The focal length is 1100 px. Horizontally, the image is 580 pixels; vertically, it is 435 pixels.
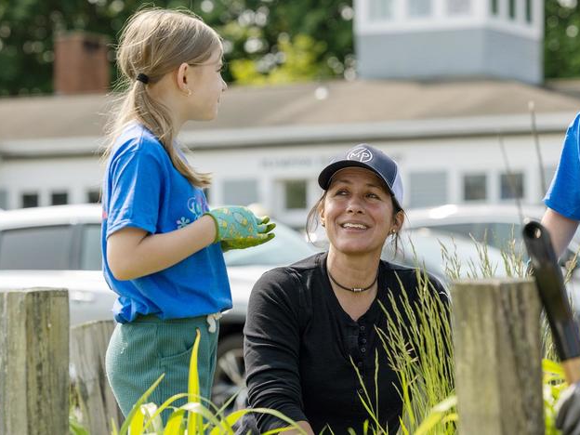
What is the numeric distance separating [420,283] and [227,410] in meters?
4.39

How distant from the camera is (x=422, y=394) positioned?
284cm

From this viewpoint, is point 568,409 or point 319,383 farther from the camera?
point 319,383

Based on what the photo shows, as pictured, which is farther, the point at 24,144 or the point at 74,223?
the point at 24,144

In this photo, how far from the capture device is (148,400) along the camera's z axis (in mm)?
2984

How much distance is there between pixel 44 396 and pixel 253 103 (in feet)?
59.1

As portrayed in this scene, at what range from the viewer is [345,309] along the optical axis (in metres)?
3.05

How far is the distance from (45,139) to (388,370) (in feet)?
58.2

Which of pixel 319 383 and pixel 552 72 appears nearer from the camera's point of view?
pixel 319 383

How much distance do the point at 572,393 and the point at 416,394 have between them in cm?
93

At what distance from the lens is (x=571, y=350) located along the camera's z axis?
1.87 metres

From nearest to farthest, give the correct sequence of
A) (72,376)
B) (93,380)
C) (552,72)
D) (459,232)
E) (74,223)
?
(93,380) < (72,376) < (74,223) < (459,232) < (552,72)

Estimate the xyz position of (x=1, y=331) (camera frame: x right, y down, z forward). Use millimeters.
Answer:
(-657, 259, 2490)

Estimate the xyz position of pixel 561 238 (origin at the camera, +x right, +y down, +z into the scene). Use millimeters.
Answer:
(764, 59, 3092)

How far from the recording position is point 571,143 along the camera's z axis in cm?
304

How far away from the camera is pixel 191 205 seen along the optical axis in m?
3.01

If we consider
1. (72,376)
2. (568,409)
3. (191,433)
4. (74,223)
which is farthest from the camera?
(74,223)

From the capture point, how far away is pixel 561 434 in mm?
1909

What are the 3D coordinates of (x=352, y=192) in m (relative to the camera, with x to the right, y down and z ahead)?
(0.18, -0.07, 3.16)

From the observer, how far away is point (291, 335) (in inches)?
117

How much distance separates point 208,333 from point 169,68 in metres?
0.74

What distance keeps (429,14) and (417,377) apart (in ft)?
60.4

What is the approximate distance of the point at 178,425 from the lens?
7.83 ft
